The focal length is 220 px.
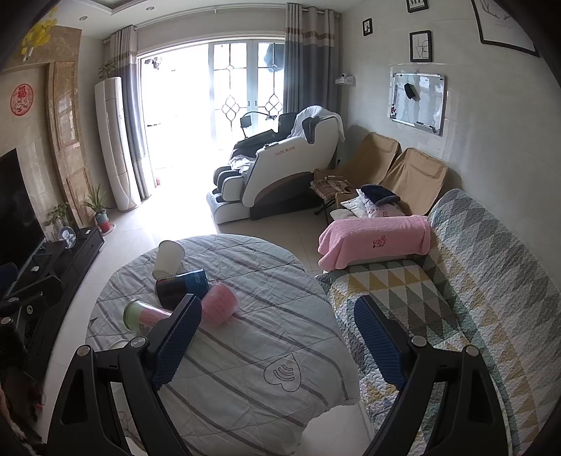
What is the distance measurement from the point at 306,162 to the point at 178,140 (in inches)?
82.57

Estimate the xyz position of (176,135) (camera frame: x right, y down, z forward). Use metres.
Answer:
(-1.480, -1.563, 2.698)

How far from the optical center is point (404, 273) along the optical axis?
3.147ft

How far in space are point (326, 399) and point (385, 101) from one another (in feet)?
6.88

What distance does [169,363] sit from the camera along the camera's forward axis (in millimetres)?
72

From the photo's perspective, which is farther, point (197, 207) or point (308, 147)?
point (197, 207)

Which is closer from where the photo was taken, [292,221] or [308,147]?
[308,147]

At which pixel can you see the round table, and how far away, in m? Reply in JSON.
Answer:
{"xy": [245, 378], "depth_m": 0.298}

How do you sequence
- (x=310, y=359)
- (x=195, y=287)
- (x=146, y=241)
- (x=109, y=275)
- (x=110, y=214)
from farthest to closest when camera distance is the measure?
(x=110, y=214) > (x=146, y=241) > (x=109, y=275) > (x=195, y=287) > (x=310, y=359)

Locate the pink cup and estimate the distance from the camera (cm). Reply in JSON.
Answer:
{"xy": [219, 309], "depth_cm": 36.6}

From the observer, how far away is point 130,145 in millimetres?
2083

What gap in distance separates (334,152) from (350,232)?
4.692ft

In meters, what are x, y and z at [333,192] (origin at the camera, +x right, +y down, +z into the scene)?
(0.462, -0.394, 1.693)

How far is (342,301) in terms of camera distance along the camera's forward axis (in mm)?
887

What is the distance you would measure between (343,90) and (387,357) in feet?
9.64

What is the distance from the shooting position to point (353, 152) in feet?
7.37

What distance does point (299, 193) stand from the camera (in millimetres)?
2089

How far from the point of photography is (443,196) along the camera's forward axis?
0.93m

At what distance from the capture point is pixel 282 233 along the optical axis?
1906 millimetres
